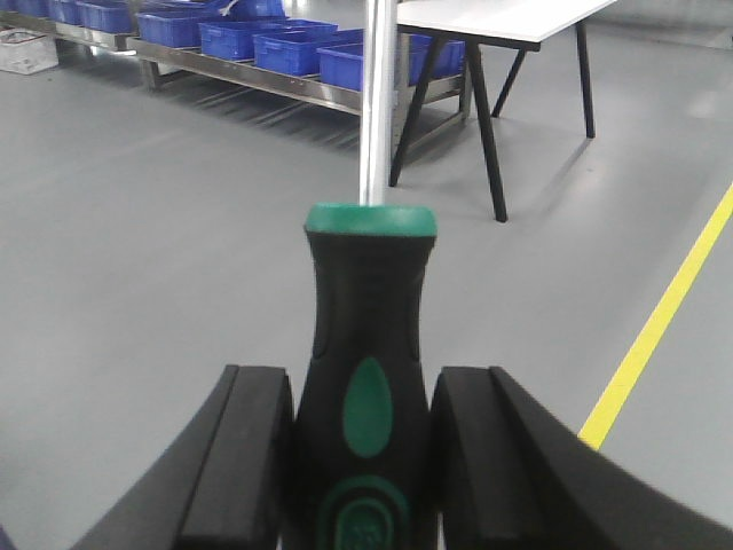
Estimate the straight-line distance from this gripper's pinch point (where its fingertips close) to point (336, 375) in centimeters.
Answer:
2.4

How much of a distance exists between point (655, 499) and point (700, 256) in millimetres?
2305

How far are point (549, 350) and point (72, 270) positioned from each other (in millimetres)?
1639

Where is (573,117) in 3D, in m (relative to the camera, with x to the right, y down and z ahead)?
(1.165, -0.774, 3.193)

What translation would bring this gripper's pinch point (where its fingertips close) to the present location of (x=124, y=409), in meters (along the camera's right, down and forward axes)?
(-0.634, 0.377, 1.385)

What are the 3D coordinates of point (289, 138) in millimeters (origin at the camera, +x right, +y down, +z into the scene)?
(-407, -630, 3043)

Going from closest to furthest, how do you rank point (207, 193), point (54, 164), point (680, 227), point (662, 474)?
point (662, 474), point (680, 227), point (207, 193), point (54, 164)

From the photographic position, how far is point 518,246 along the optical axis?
2.115 m

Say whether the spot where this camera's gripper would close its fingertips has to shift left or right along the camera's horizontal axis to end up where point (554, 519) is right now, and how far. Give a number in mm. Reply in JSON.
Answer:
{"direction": "right", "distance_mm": 26}

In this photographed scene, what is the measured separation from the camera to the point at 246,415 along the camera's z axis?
0.327ft

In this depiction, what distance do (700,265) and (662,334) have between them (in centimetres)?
45.5

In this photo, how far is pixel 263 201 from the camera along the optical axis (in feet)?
8.027

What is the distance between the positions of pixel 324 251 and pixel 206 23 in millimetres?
3394

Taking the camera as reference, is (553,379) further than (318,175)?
No

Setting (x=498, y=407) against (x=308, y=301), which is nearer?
(x=498, y=407)

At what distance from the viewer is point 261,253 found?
6.917 feet

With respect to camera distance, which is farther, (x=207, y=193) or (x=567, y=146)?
(x=567, y=146)

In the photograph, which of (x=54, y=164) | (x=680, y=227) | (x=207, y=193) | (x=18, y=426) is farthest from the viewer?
(x=54, y=164)

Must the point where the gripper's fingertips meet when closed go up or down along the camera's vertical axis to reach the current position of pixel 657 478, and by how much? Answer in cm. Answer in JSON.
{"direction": "down", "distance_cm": 49.0}

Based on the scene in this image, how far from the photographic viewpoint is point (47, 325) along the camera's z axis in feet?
5.881

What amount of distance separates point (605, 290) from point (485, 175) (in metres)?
0.894

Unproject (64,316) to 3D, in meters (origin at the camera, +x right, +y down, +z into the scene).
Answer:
(-0.960, 0.197, 1.828)

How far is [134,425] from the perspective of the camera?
4.799ft

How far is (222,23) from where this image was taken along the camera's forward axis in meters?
3.257

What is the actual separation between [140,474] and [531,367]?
1.058m

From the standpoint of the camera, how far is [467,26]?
196.3 centimetres

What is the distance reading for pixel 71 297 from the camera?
6.252 ft
